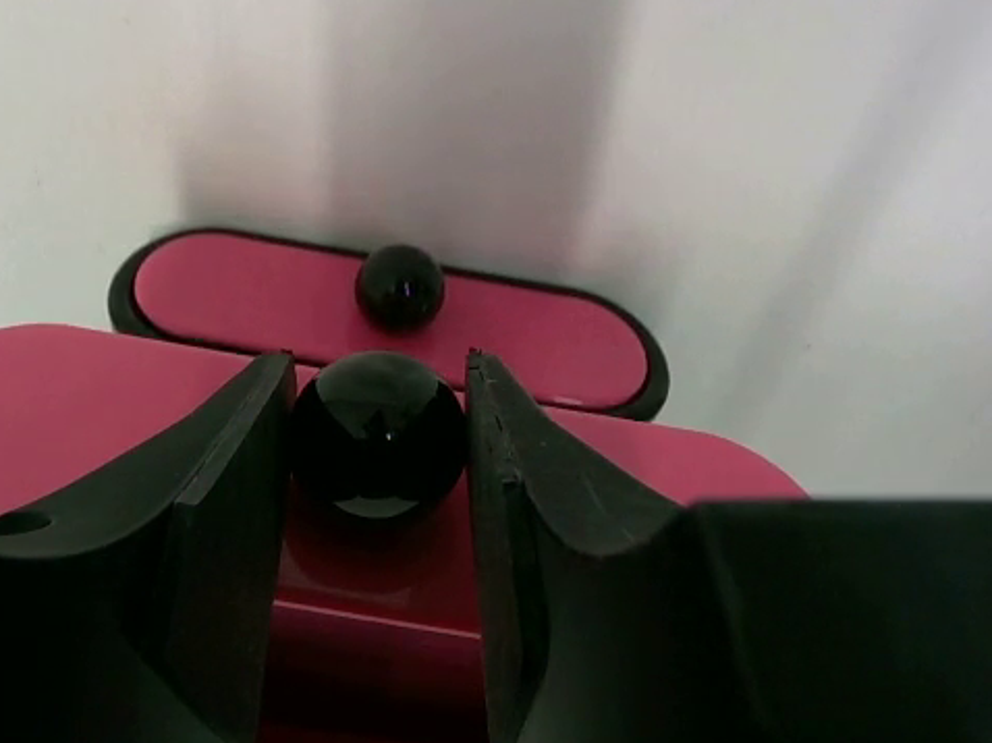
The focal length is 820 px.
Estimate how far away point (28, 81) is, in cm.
27.4
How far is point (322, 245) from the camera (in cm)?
30.8
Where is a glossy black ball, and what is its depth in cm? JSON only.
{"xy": [376, 422], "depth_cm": 13.2}
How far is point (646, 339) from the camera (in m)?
0.296
